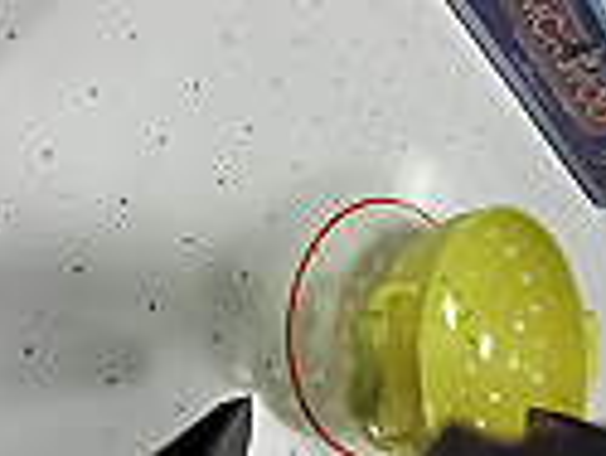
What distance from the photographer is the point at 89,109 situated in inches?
5.67

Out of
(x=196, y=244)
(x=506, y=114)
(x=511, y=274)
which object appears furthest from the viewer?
(x=506, y=114)

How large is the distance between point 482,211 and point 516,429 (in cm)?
11.2

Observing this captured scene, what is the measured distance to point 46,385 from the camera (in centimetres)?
12.9

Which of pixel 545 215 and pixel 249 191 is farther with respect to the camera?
pixel 545 215

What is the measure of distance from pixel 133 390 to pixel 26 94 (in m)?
0.098

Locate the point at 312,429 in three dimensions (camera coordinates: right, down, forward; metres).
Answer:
(0.004, 0.083, 0.181)

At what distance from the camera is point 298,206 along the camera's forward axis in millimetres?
188

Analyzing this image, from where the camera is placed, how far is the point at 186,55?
0.165 metres

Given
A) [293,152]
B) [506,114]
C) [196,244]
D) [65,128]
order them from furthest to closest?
1. [506,114]
2. [293,152]
3. [196,244]
4. [65,128]

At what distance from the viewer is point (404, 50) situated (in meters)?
0.238

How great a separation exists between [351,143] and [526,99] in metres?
0.163

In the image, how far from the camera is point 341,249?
199mm

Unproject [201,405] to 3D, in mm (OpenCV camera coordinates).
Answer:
(-36, 62, 155)

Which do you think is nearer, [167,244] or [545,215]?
[167,244]

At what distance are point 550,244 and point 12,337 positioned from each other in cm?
20.7

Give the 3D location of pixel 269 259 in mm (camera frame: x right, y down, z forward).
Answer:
(-13, 13, 177)

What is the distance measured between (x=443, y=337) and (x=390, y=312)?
93mm

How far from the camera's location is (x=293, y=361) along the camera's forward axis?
0.583ft

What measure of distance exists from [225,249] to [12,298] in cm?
6.8

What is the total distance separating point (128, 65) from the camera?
0.153 m

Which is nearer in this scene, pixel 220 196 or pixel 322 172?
pixel 220 196

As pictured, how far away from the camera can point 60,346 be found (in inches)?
5.21
